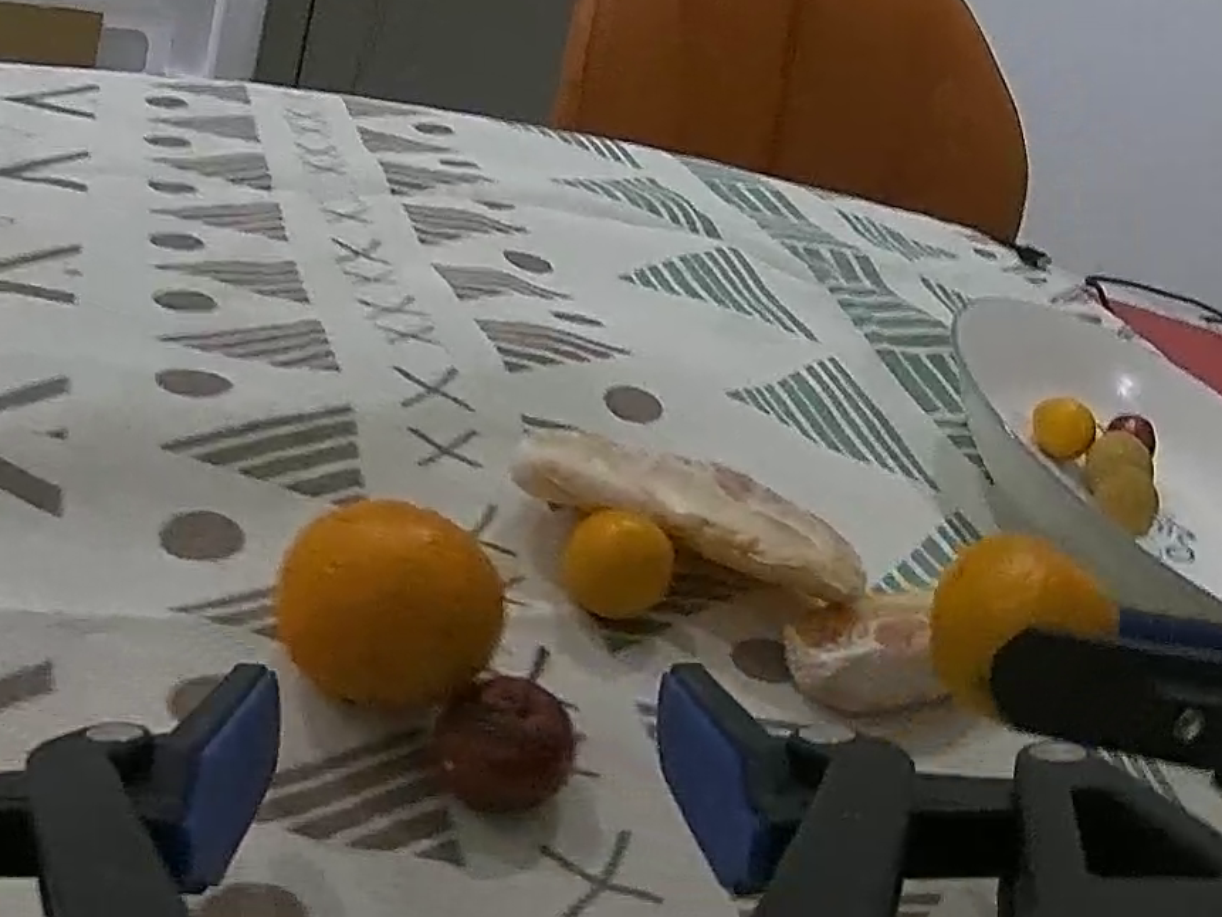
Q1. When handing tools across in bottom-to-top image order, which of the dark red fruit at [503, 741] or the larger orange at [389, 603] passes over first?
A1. The dark red fruit

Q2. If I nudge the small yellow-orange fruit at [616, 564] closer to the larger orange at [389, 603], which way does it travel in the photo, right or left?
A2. Left

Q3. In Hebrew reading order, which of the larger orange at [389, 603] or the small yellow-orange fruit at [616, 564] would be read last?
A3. The larger orange

